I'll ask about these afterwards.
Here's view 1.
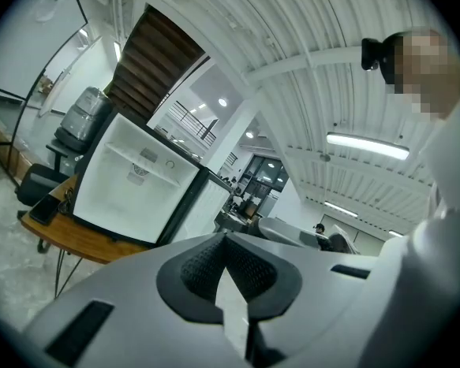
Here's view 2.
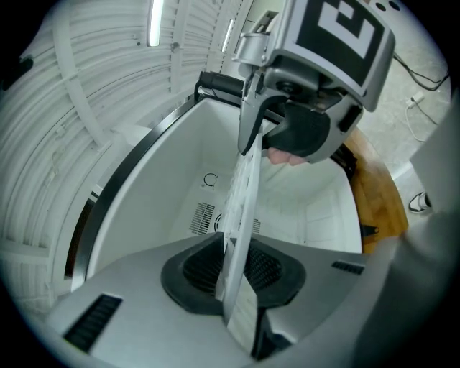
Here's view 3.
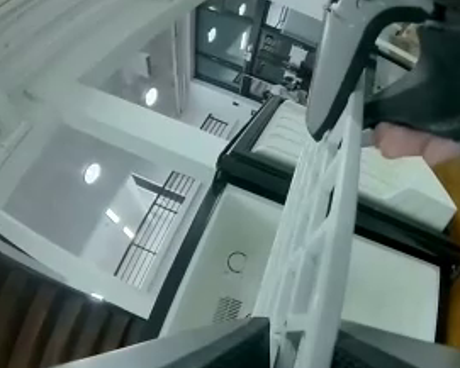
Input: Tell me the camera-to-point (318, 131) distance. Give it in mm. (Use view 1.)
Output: about 1750 mm
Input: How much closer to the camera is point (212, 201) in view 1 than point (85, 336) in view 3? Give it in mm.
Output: 1326 mm
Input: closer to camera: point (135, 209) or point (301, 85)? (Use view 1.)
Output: point (135, 209)
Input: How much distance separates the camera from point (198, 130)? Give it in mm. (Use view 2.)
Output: about 213 mm
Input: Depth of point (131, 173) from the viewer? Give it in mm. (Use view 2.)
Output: about 88 mm
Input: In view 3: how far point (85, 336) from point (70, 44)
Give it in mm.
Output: about 2403 mm
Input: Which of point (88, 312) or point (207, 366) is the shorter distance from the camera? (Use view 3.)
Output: point (207, 366)
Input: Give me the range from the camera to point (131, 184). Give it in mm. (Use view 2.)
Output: about 87 mm
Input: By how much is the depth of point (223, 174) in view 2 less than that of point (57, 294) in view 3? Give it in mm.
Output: 1545 mm
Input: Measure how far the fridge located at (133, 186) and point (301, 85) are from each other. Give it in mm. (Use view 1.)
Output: about 2123 mm
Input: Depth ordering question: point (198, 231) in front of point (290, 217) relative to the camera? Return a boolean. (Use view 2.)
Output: true
